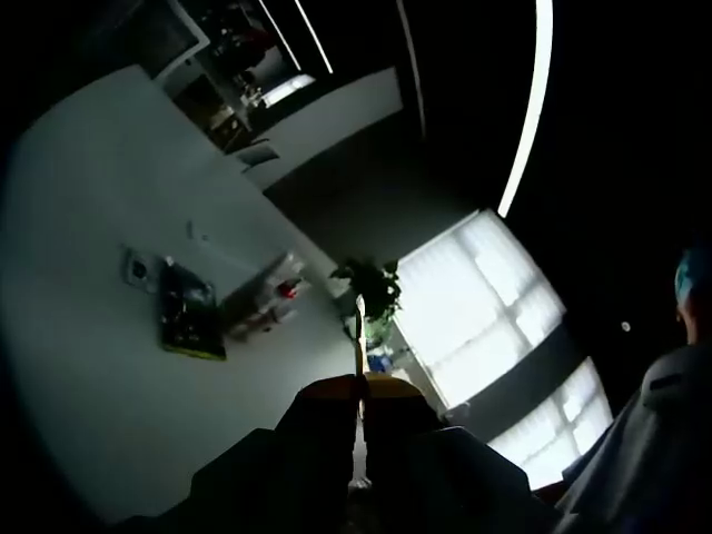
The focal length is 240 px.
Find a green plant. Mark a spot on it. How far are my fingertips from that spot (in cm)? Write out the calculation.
Where the fingertips would meet: pixel (355, 357), depth ≈ 12.4 cm
Green plant: pixel (372, 280), depth ≈ 119.0 cm
Ahead = object depth - fingertip depth = 119.0 - 12.4 = 106.6 cm
Right of the fingertips ≈ 6.3 cm
Down from the fingertips ≈ 2.2 cm
Total distance = √(ahead² + right² + down²) = √(106.6² + 6.3² + 2.2²) = 106.8 cm
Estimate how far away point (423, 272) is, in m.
2.709
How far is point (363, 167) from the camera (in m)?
3.267
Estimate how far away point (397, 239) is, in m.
2.822
